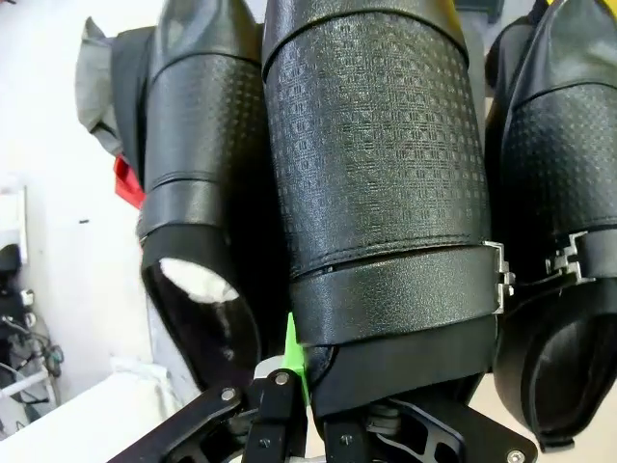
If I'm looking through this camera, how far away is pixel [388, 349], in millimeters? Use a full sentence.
The camera depth at pixel [388, 349] is 88 millimeters.

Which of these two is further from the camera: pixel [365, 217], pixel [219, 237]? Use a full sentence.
Between pixel [365, 217] and pixel [219, 237], the object deeper in the scene is pixel [219, 237].

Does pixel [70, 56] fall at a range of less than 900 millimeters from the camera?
Nope.

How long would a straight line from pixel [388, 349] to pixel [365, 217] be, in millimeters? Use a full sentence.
Going straight from pixel [388, 349] to pixel [365, 217] covers 36 millimeters.

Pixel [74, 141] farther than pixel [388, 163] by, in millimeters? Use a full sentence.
The extra depth of pixel [74, 141] over pixel [388, 163] is 1478 millimeters.

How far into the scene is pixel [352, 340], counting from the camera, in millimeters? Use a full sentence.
The distance between the lens and pixel [352, 340] is 91 millimeters.

